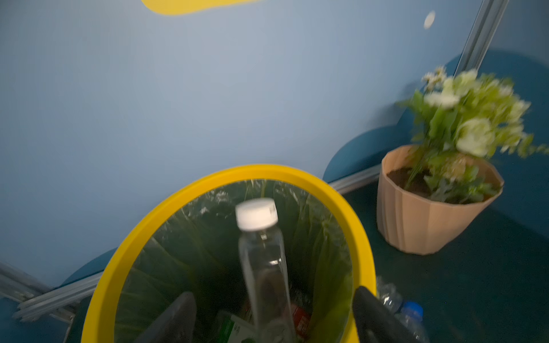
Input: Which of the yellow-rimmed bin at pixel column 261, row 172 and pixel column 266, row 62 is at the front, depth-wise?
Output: The yellow-rimmed bin at pixel column 261, row 172.
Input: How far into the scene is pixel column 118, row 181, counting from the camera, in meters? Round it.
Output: 0.37 m.
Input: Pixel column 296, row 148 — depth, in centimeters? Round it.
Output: 47 cm.
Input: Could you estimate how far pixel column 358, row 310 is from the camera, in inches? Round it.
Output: 3 in.
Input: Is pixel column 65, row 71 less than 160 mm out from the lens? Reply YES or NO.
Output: NO.
